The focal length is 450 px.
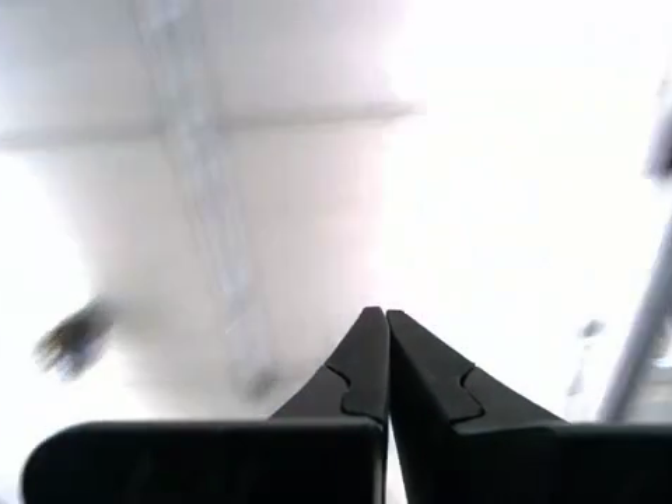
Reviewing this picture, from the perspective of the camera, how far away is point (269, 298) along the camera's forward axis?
60.8 centimetres

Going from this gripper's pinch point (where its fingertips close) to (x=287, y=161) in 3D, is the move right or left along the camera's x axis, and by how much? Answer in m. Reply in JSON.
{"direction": "left", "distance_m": 0.067}

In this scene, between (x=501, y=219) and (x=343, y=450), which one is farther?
(x=501, y=219)

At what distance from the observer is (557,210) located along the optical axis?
51.5 centimetres

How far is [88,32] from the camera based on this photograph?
472 millimetres

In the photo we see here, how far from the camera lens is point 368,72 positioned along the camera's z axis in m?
0.470

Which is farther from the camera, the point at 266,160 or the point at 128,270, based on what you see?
the point at 128,270

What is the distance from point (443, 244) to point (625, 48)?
10.56 inches

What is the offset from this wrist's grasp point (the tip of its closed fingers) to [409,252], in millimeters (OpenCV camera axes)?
(79, -19, 451)

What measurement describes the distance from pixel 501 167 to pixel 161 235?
0.419m

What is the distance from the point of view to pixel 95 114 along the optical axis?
0.513 metres

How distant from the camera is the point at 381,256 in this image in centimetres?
56.6

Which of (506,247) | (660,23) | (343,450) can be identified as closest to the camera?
(343,450)

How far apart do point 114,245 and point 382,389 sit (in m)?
0.599

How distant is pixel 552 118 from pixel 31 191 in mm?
613

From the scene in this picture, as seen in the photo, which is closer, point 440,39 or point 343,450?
point 343,450

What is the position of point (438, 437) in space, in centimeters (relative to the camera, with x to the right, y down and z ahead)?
(1.4, 2.6, 6.2)

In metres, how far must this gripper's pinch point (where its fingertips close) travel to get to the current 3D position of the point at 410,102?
0.417

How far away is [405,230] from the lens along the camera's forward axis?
548mm

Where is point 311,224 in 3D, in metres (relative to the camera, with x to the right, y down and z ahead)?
(-0.030, -0.033, 0.555)

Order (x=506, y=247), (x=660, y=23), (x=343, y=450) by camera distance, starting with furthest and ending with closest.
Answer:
(x=506, y=247), (x=660, y=23), (x=343, y=450)

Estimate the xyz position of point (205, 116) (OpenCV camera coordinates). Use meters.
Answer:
(-0.146, -0.150, 0.506)

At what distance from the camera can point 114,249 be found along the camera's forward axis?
1.941 ft

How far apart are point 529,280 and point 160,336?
0.507 m

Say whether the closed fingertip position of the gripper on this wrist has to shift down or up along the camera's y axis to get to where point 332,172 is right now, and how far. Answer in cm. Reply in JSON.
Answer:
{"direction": "up", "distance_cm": 11.1}

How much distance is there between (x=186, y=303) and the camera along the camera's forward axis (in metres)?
0.621

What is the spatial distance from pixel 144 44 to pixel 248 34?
0.111 meters
